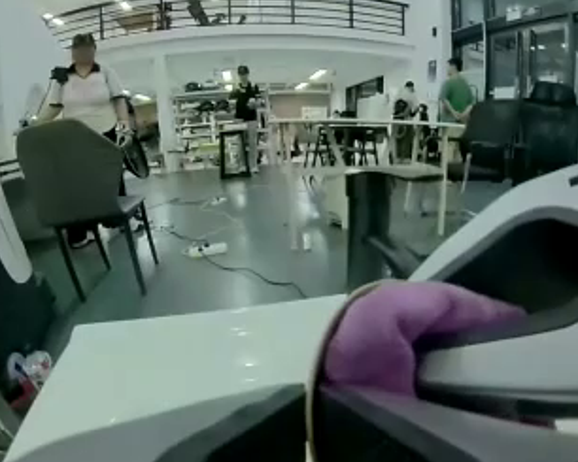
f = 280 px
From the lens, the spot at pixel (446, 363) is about 79 millimetres away.
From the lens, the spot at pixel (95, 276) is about 1395 millimetres away.
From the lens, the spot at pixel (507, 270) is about 98 millimetres away.
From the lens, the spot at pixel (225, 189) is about 3221 millimetres away.
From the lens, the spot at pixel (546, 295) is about 96 millimetres away.
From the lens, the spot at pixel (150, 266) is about 1497 millimetres away.
